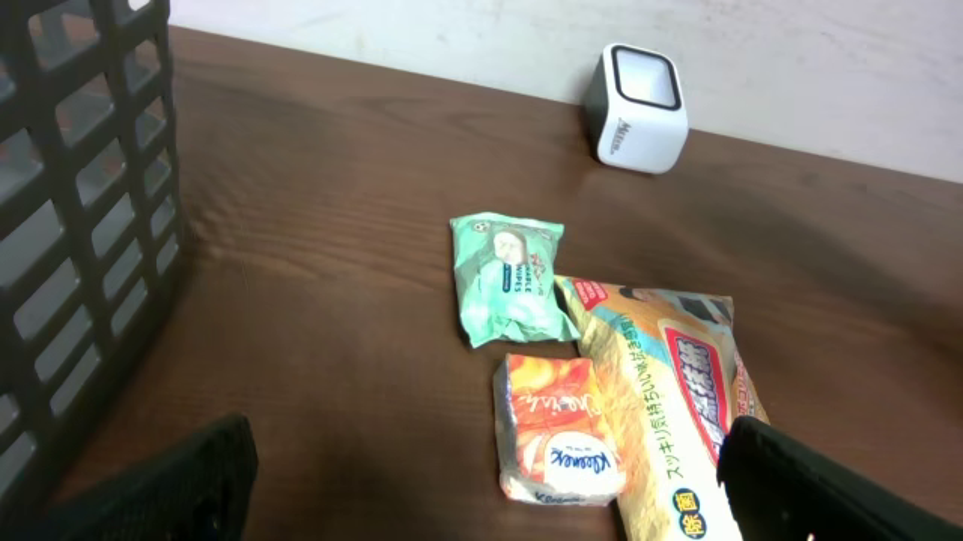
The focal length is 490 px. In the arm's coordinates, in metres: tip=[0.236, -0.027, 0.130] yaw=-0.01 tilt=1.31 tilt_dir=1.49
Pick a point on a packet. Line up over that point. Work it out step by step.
Packet: at (563, 471)
Spot straight below the gripper: below the picture
Error right in the picture: about 0.066 m
Error up in the picture: about 0.058 m
Picture right, in the arm's axes = (cos(yaw), sin(yaw)) = (cos(-0.01), sin(-0.01)) = (1.000, -0.010)
Picture up, in the arm's axes = (-sin(yaw), cos(yaw)) = (0.010, 1.000)
Move = error right * picture right + error up * picture up = 0.066 * (1.000, -0.010) + 0.058 * (0.010, 1.000) = (0.067, 0.057) m
Target = tip + move = (0.236, -0.027) + (0.067, 0.057) = (0.303, 0.030) m
Distance to move = sqrt(0.067^2 + 0.057^2) = 0.088 m
Lined up before moving (within 0.02 m)? 0.088 >= 0.02, so no
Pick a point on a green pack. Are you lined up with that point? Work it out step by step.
Green pack: at (506, 247)
Spot straight below the gripper: below the picture
Error right in the picture: about 0.040 m
Error up in the picture: about 0.198 m
Picture right, in the arm's axes = (cos(yaw), sin(yaw)) = (cos(-0.01), sin(-0.01)) = (1.000, -0.010)
Picture up, in the arm's axes = (-sin(yaw), cos(yaw)) = (0.010, 1.000)
Move = error right * picture right + error up * picture up = 0.040 * (1.000, -0.010) + 0.198 * (0.010, 1.000) = (0.042, 0.198) m
Target = tip + move = (0.236, -0.027) + (0.042, 0.198) = (0.278, 0.171) m
Distance to move = sqrt(0.042^2 + 0.198^2) = 0.202 m
Lined up (within 0.02 m)? 0.202 >= 0.02, so no
